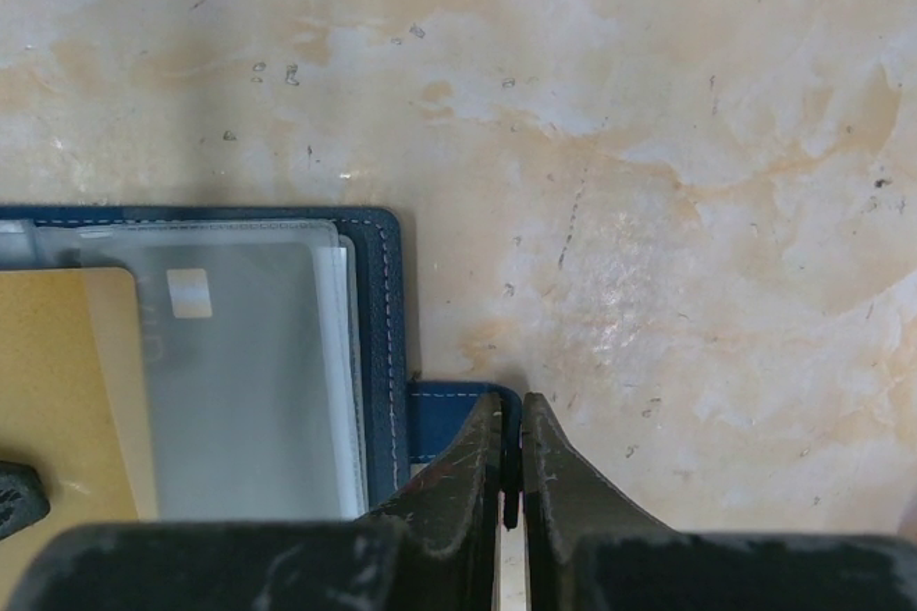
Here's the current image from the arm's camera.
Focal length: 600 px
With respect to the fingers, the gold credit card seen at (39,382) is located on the left.
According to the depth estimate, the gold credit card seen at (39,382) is thirteen centimetres from the camera.
